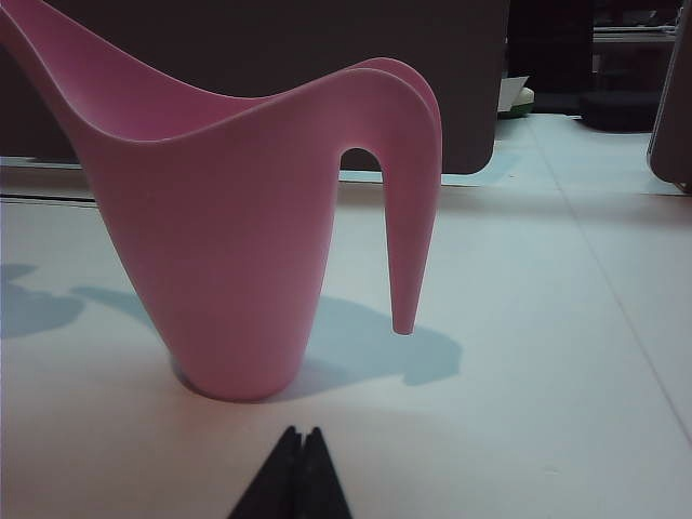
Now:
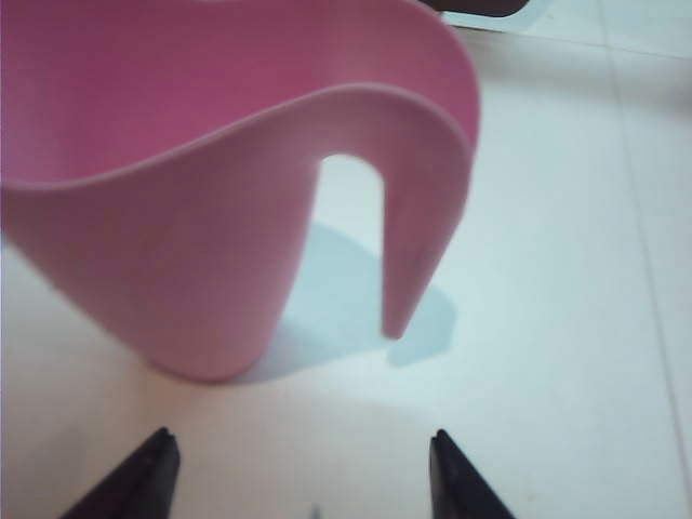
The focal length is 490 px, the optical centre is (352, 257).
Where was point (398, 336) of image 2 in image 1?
[408, 331]
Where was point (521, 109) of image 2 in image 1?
[497, 226]
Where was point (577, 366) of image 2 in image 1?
[574, 379]
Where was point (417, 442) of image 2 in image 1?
[436, 436]
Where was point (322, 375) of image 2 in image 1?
[345, 393]
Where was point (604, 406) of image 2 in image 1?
[604, 405]
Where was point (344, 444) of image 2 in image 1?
[368, 439]
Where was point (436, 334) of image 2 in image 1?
[444, 362]
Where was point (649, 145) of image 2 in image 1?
[607, 242]
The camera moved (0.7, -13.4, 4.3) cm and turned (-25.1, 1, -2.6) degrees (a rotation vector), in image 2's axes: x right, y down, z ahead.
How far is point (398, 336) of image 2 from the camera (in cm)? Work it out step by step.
In image 1: (408, 331)
Lens distortion: small
With the camera's turn undone = (408, 331) rotated by (25.1, -1, 2.6) degrees = (402, 114)
Disparity in y = 114 - 336 = -222 px
Pixels from centre = 114 - 257 = -143 px
Depth = (focal length * move down - pixels from centre * move ahead) / disparity = (490 * (-13.4) - (-143) * 4.3) / (-222) = (-6566 - (-614.9)) / (-222) = -5951.1 / (-222) = 26.8 cm
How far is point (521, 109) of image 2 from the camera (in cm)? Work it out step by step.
In image 1: (497, 226)
Lens distortion: small
With the camera's turn undone = (497, 226) rotated by (25.1, -1, 2.6) degrees = (513, -3)
Disparity in y = -3 - 109 = -112 px
Pixels from centre = -3 - 257 = -260 px
Depth = (focal length * move down - pixels from centre * move ahead) / disparity = (490 * (-13.4) - (-260) * 4.3) / (-112) = (-6566 - (-1118)) / (-112) = -5448 / (-112) = 48.6 cm
